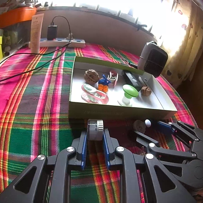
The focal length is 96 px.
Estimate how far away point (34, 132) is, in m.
0.110
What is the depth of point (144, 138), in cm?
11.2
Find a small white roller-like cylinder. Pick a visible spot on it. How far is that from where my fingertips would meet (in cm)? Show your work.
Where the fingertips would meet: at (94, 131), depth: about 13.1 cm
Small white roller-like cylinder: at (95, 129), depth: about 10.6 cm
Forward = object depth - fingertip depth = 10.6 - 13.1 = -2.5 cm
Right of the fingertips: about 0.1 cm
Down from the fingertips: about -0.8 cm
Total distance = sqrt(forward^2 + right^2 + down^2) = sqrt((-2.5)^2 + 0.1^2 + (-0.8)^2) = 2.6 cm
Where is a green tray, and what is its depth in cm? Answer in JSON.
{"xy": [116, 112], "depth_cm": 13.5}
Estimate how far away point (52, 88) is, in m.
0.166
